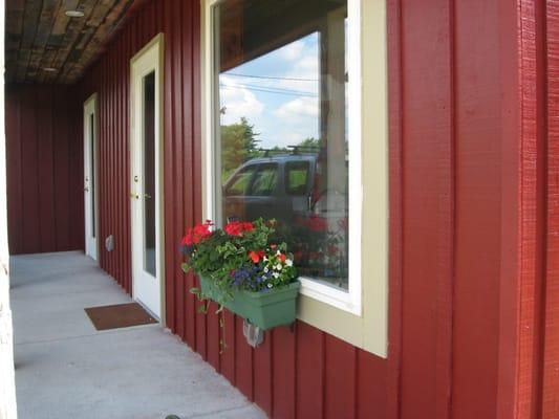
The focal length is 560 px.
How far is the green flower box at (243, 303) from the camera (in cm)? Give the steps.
Edge pixels: (201, 293), (297, 298)
Physical span ~ 36.1 cm
Span in the image = sqrt((297 - 201)**2 + (298 - 293)**2) = 96 px
Distance from the camera = focal length * physical span / span in the image = 560 * 36.1 / 96 = 210.6 cm
